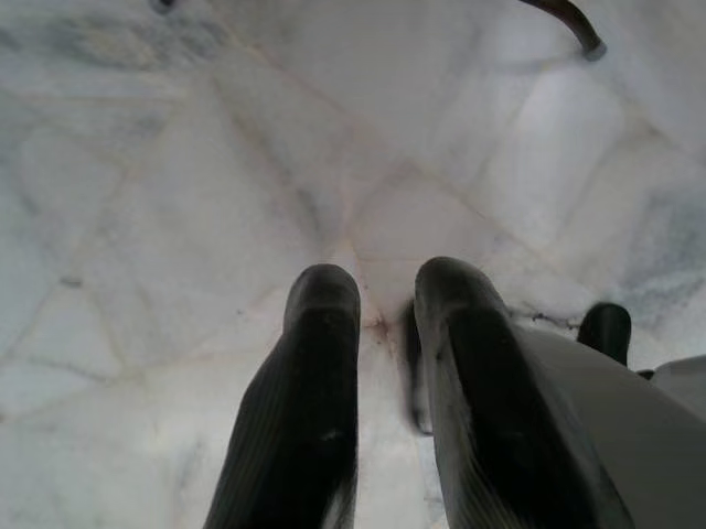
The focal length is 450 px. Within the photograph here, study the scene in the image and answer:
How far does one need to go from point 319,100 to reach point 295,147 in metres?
0.076

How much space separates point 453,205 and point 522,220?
10.2cm

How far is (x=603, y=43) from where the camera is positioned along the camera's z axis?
63.3 centimetres

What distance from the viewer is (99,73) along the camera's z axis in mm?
648

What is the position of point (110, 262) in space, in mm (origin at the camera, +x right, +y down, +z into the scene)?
(-361, 0, 653)

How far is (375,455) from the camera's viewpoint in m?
0.657

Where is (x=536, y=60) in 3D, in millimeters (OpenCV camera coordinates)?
(262, -296, 647)

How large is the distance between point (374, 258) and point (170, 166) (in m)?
0.326

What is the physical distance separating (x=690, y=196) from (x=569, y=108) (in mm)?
218

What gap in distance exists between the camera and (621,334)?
636 mm

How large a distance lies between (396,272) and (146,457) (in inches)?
18.21

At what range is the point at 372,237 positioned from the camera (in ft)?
2.138

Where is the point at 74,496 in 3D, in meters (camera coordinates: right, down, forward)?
(-0.422, 0.349, 0.664)

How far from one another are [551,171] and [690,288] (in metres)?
0.267

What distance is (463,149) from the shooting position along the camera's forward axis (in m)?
0.649

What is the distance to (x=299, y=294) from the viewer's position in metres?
0.096

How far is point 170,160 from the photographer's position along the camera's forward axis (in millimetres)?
649

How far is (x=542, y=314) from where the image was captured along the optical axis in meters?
0.652
